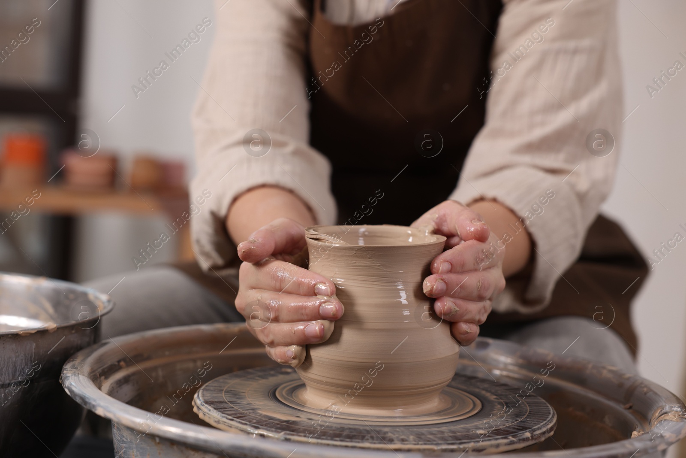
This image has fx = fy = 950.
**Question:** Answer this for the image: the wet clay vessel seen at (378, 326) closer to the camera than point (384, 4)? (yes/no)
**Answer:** yes

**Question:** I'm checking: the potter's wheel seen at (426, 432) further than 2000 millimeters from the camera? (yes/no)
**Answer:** no

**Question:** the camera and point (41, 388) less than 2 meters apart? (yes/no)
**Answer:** yes

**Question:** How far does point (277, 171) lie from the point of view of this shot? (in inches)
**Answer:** 38.3 inches

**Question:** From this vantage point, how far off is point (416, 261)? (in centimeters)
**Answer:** 73.9 centimeters

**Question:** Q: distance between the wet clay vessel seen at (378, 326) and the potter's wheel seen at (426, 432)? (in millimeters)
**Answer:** 89 millimeters

